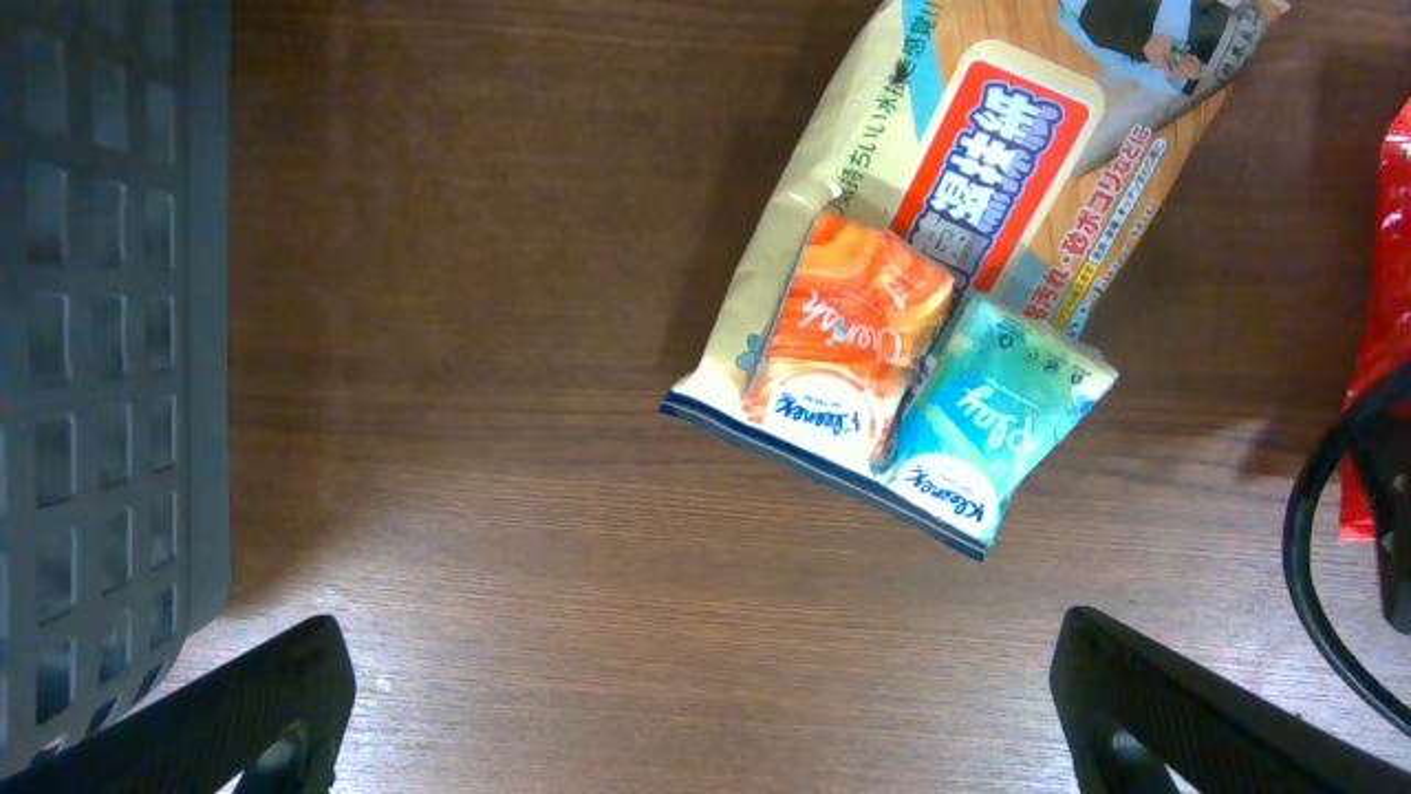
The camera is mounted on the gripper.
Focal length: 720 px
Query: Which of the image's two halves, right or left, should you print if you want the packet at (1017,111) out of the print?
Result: Left
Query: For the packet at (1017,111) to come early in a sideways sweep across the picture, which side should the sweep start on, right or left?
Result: Right
